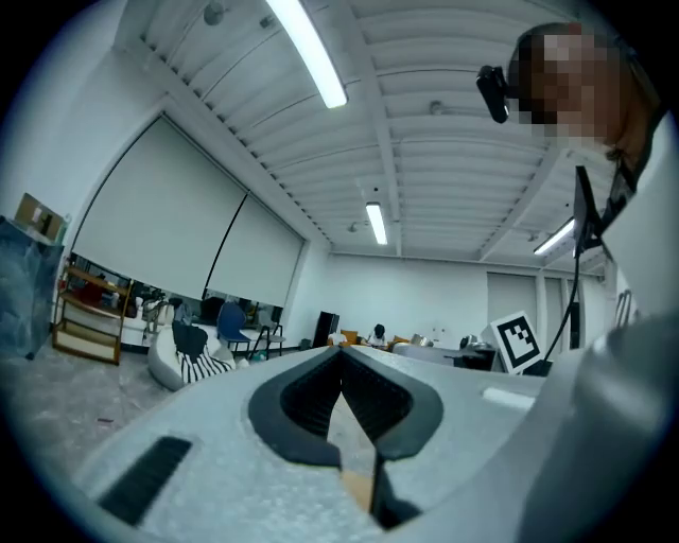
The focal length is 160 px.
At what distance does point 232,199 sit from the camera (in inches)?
82.16

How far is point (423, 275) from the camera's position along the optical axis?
3.539m

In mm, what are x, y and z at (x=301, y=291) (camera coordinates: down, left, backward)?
(584, 867, -3534)

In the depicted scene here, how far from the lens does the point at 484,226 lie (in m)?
2.205

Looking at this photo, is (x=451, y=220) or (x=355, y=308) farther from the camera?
(x=355, y=308)

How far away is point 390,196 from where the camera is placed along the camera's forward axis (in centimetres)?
207.1

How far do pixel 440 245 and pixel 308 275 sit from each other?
123.11 inches

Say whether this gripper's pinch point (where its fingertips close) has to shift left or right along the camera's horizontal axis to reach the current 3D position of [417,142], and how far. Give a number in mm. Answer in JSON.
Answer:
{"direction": "right", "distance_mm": 840}

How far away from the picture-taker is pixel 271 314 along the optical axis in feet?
10.956

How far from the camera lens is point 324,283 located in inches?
173.08

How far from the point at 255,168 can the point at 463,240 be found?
158.75 inches

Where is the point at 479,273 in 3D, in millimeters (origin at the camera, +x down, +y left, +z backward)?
(179, -3247, -3028)

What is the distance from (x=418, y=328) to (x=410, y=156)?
3253 millimetres

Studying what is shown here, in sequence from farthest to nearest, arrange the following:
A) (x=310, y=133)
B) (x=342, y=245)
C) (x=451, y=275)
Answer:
(x=342, y=245) → (x=451, y=275) → (x=310, y=133)

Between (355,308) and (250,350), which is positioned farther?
(355,308)

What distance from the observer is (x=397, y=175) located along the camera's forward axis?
74.88 inches

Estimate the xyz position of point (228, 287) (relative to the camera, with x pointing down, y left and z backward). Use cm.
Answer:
(34.7, 171.3, -215.0)

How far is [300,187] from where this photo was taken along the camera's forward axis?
255.4 centimetres

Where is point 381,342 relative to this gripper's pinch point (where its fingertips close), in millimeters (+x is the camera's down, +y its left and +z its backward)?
(1400, -776, -2682)

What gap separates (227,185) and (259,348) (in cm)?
275.5

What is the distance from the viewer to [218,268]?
198.5cm

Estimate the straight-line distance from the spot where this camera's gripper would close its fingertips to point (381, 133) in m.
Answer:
1.816

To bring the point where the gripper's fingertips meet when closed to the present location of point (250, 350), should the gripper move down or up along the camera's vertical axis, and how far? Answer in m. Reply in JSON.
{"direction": "down", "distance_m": 1.392}

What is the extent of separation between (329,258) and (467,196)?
362.1cm

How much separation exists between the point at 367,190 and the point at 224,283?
2611 millimetres

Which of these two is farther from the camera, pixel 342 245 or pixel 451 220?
pixel 342 245

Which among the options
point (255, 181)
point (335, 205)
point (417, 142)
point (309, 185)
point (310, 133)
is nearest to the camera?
point (417, 142)
